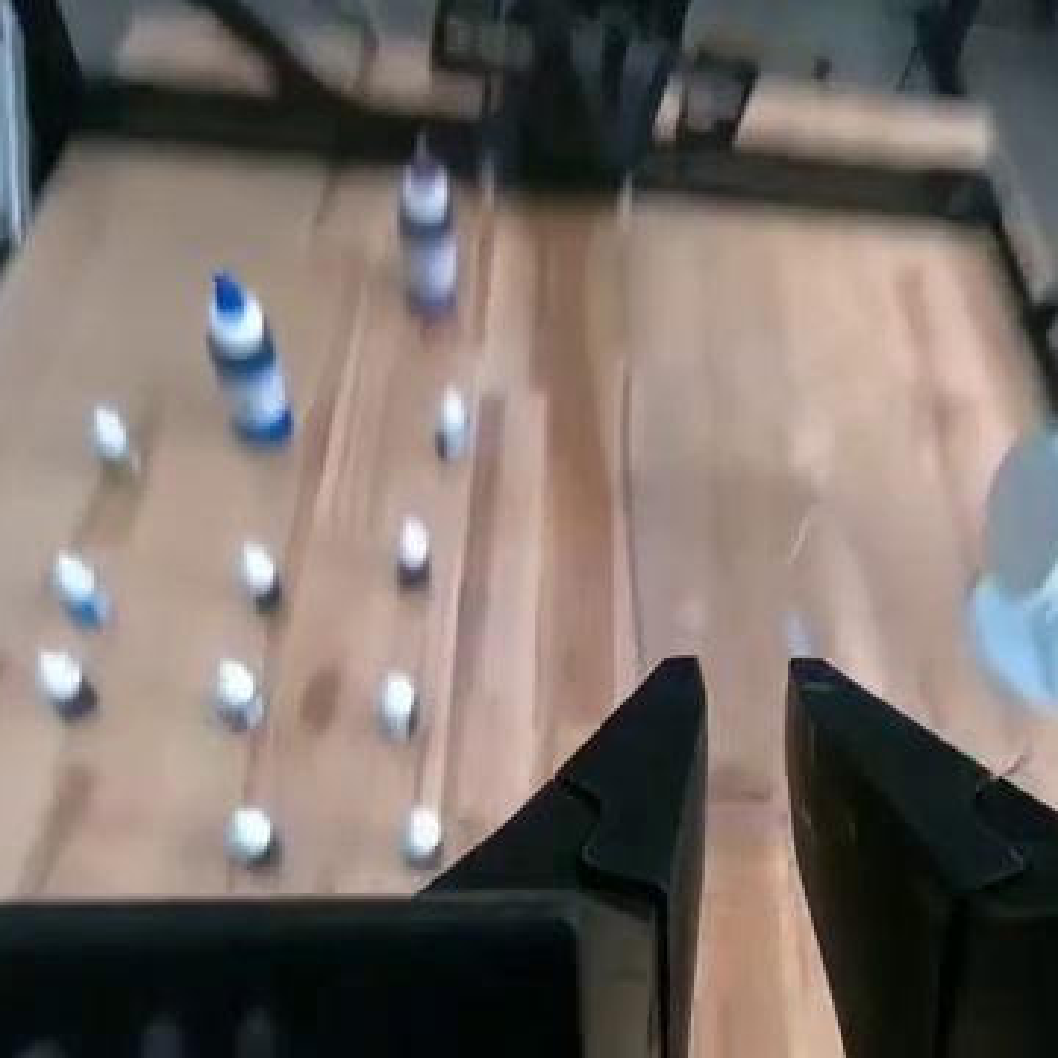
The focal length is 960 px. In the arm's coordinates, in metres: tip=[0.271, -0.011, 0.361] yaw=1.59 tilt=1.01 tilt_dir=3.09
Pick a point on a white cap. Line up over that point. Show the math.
White cap: pixel (421, 827)
Going straight down, the gripper lands: below the picture
Error right in the picture: about -0.086 m
Error up in the picture: about 0.114 m
Picture right, in the arm's axes = (cos(yaw), sin(yaw)) = (cos(1.59), sin(1.59)) = (-0.019, 1.000)
Picture up, in the arm's axes = (-sin(yaw), cos(yaw)) = (-1.000, -0.019)
Move = error right * picture right + error up * picture up = -0.086 * (-0.019, 1.000) + 0.114 * (-1.000, -0.019) = (-0.112, -0.088) m
Goal = tip + move = (0.271, -0.011) + (-0.112, -0.088) = (0.159, -0.099) m
Length of the move = sqrt((-0.112)^2 + (-0.088)^2) = 0.142 m
Lined up to begin with (within 0.02 m)? 0.142 >= 0.02, so no
